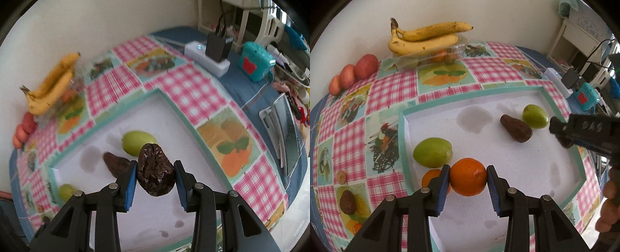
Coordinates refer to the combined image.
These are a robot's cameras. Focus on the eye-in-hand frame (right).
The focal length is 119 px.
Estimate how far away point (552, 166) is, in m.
0.17
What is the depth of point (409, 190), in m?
0.12
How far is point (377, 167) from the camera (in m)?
0.15
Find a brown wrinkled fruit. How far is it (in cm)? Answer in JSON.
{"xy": [516, 128], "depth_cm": 16.7}
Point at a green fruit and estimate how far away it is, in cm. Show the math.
Position in the image: (433, 152)
Edges: (433, 137), (433, 168)
Size in the image = 168 − 137 = 31 px
True size ≈ 3.8 cm
Distance from the camera = focal length × true size ÷ size in the image = 119 × 3.8 ÷ 31 = 14.6 cm
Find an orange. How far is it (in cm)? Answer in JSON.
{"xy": [468, 177], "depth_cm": 9.8}
